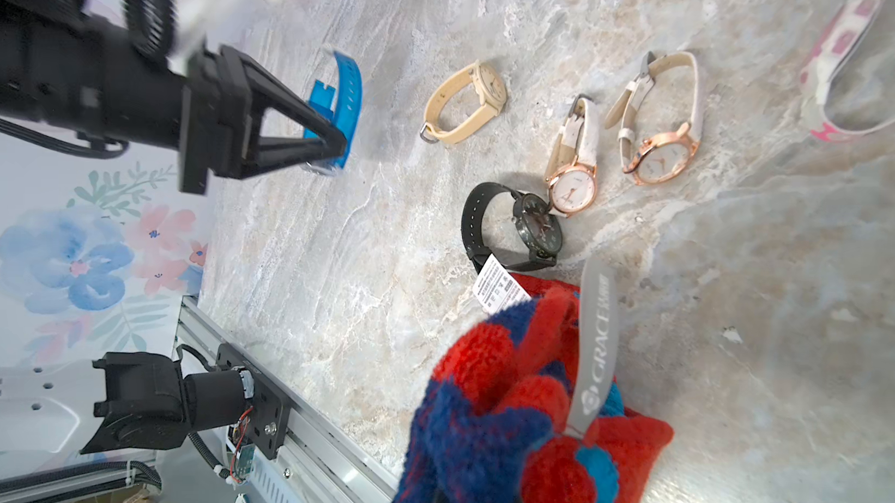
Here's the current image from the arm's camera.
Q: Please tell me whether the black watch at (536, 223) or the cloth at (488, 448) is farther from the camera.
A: black watch
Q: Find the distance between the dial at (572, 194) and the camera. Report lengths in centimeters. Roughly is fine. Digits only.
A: 23
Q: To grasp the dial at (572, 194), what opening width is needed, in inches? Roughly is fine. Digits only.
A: 1
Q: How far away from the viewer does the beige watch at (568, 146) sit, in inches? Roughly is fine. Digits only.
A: 9
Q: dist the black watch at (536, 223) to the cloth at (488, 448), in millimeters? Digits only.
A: 174
